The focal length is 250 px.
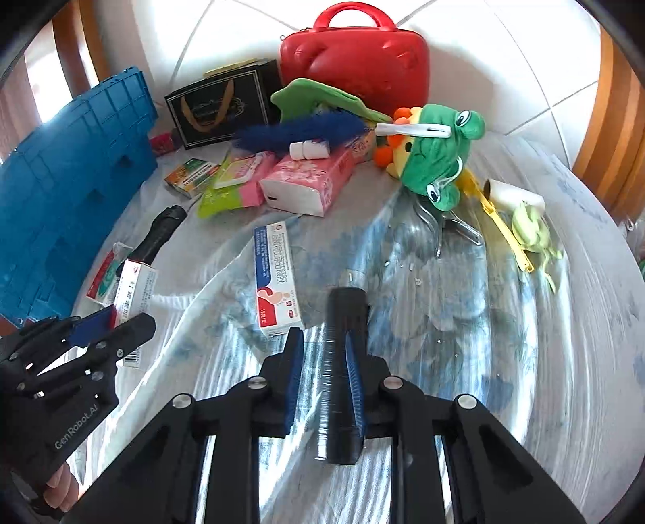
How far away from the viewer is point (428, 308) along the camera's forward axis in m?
0.233

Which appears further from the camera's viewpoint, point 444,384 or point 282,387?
point 444,384

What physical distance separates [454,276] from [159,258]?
388 millimetres

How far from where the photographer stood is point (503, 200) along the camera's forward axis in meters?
0.271

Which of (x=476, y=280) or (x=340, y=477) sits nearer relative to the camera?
(x=340, y=477)

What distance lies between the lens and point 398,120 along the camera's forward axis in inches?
10.48

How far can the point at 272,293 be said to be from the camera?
0.237 m

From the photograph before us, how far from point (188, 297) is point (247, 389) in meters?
0.242

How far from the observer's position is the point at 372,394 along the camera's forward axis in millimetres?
76

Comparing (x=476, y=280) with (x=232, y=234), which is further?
(x=232, y=234)

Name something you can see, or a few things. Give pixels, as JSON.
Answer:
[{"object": "black roll", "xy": [343, 375]}]

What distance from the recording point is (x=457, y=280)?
0.246m

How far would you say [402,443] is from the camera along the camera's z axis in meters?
0.053

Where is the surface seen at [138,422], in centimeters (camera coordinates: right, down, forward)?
(-20.5, 16.7, 18.3)

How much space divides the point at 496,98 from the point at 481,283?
0.584m

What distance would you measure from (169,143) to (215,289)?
0.573 m

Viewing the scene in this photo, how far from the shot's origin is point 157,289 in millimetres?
281

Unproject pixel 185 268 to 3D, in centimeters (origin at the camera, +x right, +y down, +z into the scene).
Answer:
(-18.3, -0.6, 29.9)
